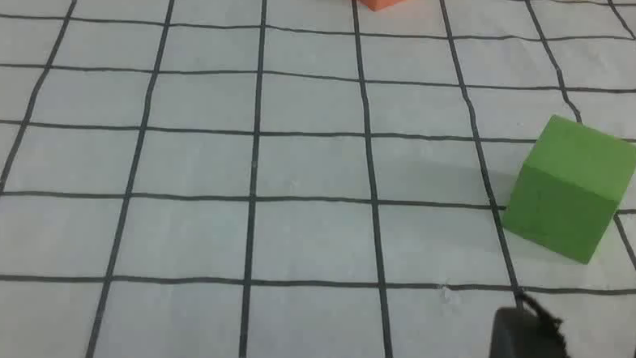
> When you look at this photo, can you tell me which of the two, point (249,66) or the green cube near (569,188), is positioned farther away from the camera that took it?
point (249,66)
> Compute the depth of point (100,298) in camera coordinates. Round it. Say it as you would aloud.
twenty-five centimetres
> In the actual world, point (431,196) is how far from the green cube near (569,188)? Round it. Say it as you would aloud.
six centimetres
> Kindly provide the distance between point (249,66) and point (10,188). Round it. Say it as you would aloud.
twelve centimetres
